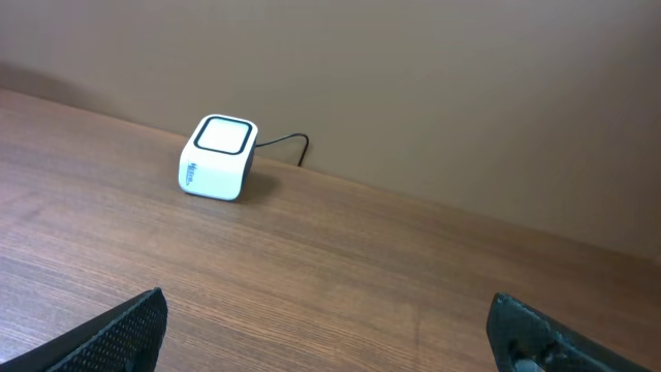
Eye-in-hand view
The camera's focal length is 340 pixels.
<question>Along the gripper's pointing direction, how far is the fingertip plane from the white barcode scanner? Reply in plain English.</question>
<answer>14.8 inches more.</answer>
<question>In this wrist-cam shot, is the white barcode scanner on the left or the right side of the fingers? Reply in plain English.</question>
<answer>Hmm, left.</answer>
